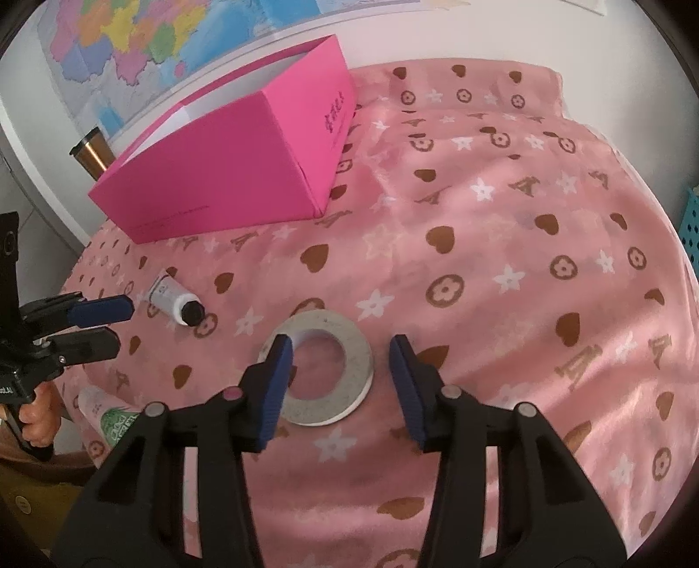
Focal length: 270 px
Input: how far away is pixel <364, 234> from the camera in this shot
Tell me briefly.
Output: Depth: 6.5 in.
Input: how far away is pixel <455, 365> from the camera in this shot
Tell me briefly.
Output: Depth: 4.2 in.
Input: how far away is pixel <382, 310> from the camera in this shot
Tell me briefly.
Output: Depth: 5.5 in.
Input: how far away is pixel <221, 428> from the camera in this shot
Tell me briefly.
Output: Depth: 2.4 in.
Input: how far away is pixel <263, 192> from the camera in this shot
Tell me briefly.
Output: Depth: 7.4 in.
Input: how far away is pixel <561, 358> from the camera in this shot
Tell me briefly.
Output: Depth: 3.5 in.
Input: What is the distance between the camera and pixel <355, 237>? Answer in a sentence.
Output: It's roughly 6.5 in from the lens.
